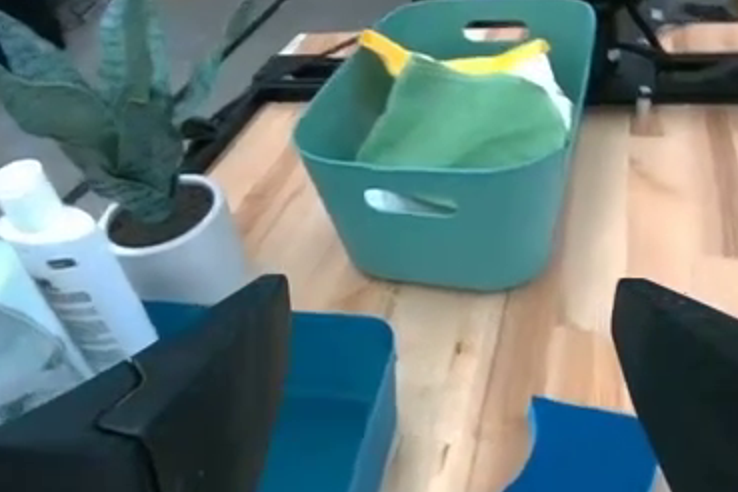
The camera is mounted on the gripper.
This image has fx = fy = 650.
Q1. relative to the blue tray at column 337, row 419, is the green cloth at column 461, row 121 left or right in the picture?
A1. Right.

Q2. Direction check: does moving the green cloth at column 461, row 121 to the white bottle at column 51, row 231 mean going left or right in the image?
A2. Left.

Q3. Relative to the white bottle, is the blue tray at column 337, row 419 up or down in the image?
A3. Down.

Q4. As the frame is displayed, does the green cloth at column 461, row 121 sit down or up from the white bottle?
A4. Up.

